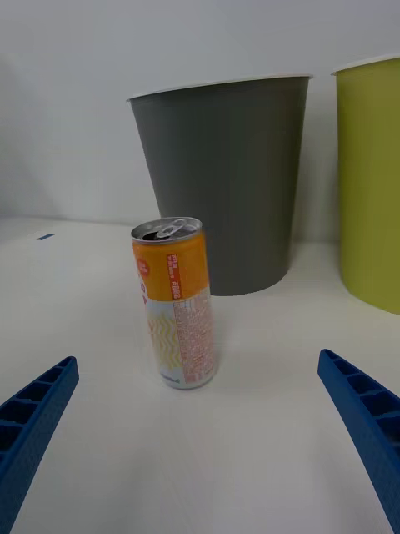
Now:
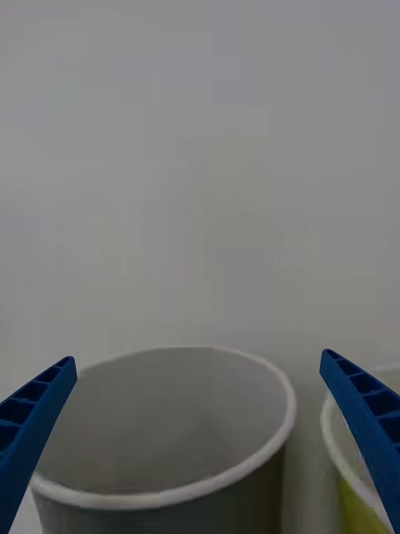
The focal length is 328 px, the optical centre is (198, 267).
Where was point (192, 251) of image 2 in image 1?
[230, 1]
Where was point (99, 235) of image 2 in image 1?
[146, 7]
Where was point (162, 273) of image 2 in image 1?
[205, 29]
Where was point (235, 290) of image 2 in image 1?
[265, 31]
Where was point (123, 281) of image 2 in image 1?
[170, 47]
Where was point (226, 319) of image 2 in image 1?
[257, 61]
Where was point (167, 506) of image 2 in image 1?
[240, 80]
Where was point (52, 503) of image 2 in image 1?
[172, 93]
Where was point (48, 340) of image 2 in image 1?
[103, 128]
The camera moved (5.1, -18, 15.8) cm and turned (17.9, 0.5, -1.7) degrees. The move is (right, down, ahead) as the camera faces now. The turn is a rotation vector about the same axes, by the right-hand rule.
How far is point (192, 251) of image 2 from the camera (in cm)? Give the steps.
In image 1: (230, 1)
Lens distortion: too large to triangulate
Depth by eye ~ 34.2 cm
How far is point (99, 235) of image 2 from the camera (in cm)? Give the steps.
In image 1: (146, 7)
Lens distortion: too large to triangulate
Depth by eye ~ 40.9 cm
